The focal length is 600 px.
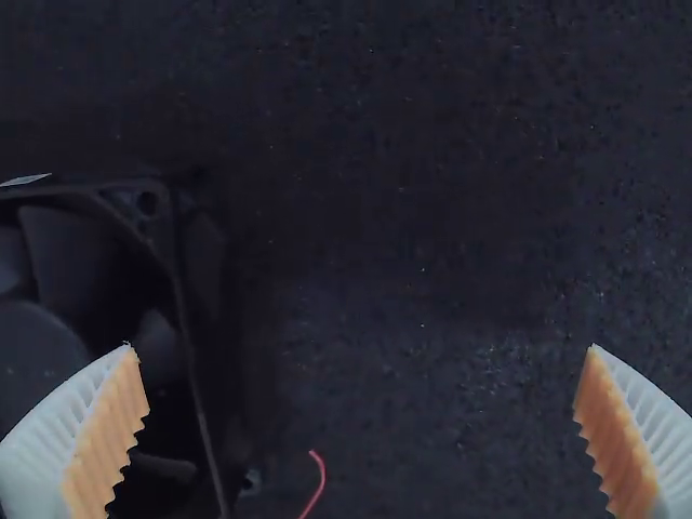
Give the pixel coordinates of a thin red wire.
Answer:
(322, 477)

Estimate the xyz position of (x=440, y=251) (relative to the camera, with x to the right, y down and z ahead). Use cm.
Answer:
(2.0, -0.5, 13.5)

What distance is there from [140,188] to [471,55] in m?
0.076

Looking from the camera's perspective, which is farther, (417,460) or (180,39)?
(417,460)

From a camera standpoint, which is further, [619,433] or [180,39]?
[180,39]

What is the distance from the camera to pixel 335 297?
14.0 cm

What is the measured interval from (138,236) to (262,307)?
4.2cm

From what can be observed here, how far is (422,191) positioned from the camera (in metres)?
0.132

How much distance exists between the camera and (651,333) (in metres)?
0.137

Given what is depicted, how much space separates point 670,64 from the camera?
0.384 feet

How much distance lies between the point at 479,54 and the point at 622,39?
0.120ft

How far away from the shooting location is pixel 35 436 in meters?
0.094

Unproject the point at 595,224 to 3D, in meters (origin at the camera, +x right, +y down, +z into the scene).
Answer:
(0.057, -0.011, 0.130)

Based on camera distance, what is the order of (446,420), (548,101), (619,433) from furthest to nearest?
(446,420), (548,101), (619,433)

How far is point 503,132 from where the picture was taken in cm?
12.6

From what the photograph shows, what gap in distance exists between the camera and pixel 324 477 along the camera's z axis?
0.509ft

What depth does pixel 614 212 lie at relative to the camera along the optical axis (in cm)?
12.9

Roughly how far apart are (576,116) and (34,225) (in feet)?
0.406
